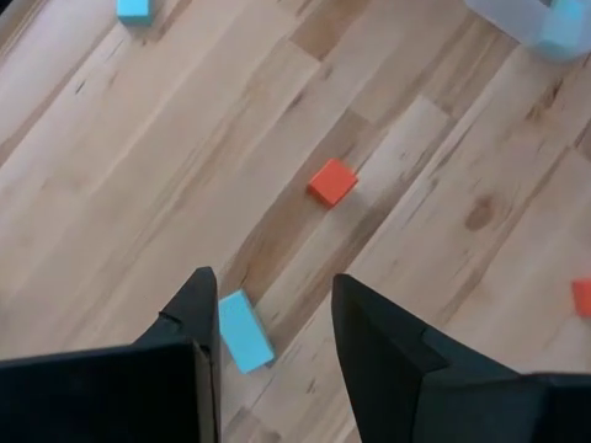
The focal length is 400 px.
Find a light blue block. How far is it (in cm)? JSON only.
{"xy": [243, 332], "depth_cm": 31.5}
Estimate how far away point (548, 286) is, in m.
0.335
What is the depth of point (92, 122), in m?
0.361
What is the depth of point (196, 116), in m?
0.359
